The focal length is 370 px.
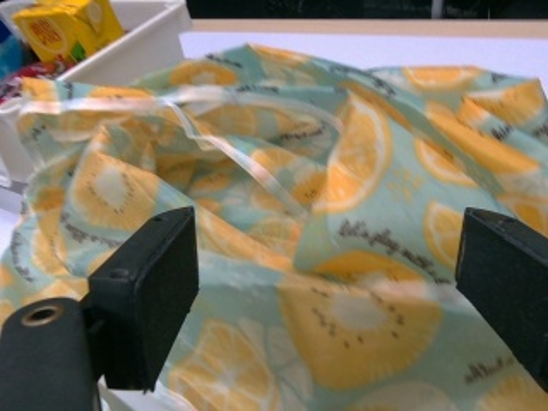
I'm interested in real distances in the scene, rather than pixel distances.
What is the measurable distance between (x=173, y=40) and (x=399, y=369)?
337 mm

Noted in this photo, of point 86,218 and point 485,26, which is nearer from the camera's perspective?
point 86,218

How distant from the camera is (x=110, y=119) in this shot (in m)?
0.212

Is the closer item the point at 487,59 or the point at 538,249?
the point at 538,249

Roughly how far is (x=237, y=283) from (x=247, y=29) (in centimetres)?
44.1

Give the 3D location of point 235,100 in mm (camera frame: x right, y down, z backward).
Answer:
(-20, -55, -194)

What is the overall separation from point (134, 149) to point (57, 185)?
0.184 ft

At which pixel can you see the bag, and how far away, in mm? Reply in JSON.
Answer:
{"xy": [377, 172], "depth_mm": 132}

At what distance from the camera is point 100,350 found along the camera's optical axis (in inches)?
2.53

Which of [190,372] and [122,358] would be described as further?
[190,372]

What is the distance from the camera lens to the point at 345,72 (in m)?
0.157

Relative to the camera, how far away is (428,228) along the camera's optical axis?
0.118 m

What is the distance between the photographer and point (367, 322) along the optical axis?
10.7 cm

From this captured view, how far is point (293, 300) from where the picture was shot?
11.1cm

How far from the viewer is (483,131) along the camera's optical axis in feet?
0.461

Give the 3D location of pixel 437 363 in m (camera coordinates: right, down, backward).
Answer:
(0.049, 0.048, -0.109)

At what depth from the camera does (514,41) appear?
1.107 feet

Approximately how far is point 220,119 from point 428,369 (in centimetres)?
15.4
